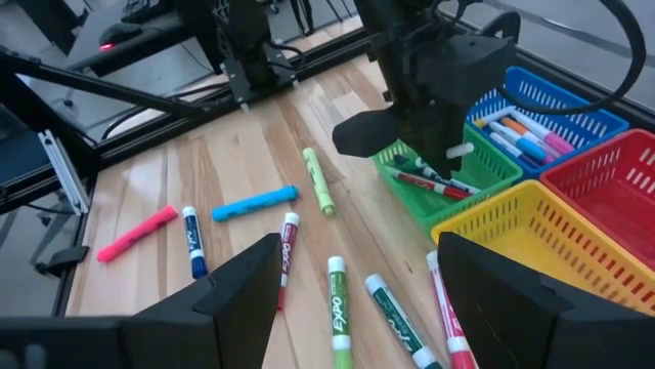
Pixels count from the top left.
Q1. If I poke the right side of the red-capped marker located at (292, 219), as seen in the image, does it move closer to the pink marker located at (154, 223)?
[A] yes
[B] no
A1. [A] yes

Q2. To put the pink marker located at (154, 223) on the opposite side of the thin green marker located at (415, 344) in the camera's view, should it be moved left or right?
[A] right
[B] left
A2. [A] right

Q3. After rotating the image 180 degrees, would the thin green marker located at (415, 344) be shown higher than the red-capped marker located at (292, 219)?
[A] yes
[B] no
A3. [A] yes

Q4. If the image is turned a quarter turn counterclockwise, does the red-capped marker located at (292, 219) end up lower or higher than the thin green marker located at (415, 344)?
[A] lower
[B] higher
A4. [A] lower

